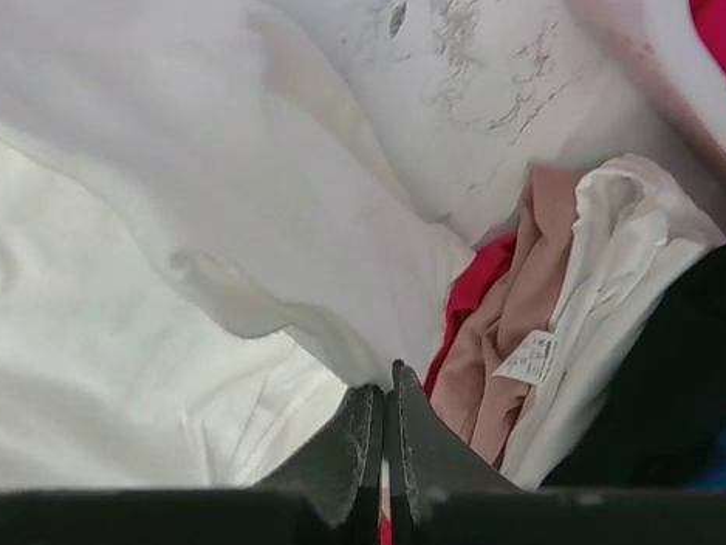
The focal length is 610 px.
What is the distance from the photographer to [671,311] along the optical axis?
0.790 ft

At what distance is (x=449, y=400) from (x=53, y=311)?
175 millimetres

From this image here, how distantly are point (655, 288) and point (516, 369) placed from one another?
2.65 inches

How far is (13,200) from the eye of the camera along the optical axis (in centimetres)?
22.7

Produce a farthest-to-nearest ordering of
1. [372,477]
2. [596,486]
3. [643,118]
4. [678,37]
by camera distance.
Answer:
[643,118] → [596,486] → [678,37] → [372,477]

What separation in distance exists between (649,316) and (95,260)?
0.741ft

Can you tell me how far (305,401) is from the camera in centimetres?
29.8

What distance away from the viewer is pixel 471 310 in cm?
29.2

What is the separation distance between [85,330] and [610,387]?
0.219m

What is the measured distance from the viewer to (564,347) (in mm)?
265

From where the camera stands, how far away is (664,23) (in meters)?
0.176

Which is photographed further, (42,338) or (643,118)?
(643,118)

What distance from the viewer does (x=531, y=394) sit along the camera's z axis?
10.67 inches

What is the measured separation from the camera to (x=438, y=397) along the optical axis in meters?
0.293

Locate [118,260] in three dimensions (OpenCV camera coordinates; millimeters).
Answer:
(-96, -4, 242)

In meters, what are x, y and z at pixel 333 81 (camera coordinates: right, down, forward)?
(-0.011, -0.076, 0.244)

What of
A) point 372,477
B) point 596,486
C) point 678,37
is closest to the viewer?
point 372,477

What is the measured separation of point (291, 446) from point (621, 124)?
0.236 m

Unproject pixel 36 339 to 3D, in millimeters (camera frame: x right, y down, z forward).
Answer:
(-129, 27, 243)

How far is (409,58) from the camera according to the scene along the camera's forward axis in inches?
10.34

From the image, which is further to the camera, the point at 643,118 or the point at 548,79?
the point at 643,118

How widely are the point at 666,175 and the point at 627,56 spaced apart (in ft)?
0.182
